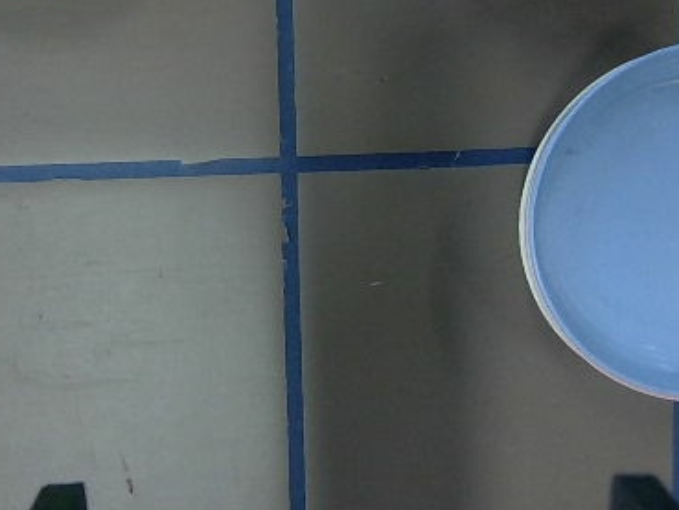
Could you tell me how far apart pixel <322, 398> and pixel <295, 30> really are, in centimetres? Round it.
It comes to 22 centimetres.
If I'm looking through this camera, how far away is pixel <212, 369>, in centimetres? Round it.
52 centimetres.
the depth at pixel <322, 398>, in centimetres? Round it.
It's about 53 centimetres away.
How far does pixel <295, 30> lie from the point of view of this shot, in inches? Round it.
Roughly 19 inches from the viewpoint.
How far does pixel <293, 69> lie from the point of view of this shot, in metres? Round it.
It's about 0.50 metres away.
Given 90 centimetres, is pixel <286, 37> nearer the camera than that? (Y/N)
Y
